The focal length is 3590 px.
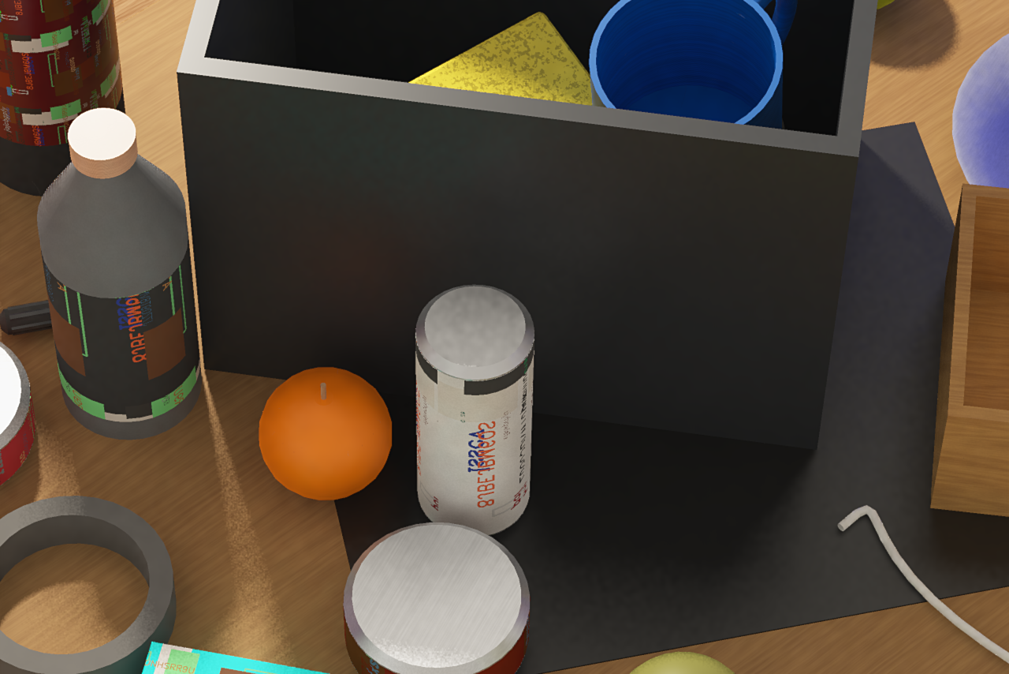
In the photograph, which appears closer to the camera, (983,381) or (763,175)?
(763,175)

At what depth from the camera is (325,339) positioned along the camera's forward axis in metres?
1.716

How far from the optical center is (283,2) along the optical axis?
1783 mm

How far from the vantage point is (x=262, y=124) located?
5.229 feet

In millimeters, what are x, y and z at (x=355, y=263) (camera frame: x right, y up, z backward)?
(-69, 34, -1664)

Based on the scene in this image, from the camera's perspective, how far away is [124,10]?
2794 millimetres

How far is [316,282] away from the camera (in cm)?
168.1

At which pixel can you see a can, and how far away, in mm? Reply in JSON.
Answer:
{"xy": [474, 407], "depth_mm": 1604}

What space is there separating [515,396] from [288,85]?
173 millimetres

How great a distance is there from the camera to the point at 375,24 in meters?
1.818

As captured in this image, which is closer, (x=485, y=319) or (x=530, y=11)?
(x=485, y=319)

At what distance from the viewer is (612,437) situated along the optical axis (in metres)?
1.729

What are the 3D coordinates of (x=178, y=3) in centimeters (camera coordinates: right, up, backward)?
(-17.2, 17.6, -189.4)

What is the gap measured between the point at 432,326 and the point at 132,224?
144mm

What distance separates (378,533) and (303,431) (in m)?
0.067

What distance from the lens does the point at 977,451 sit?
1666 mm

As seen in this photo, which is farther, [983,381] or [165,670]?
[983,381]

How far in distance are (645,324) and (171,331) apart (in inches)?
8.69
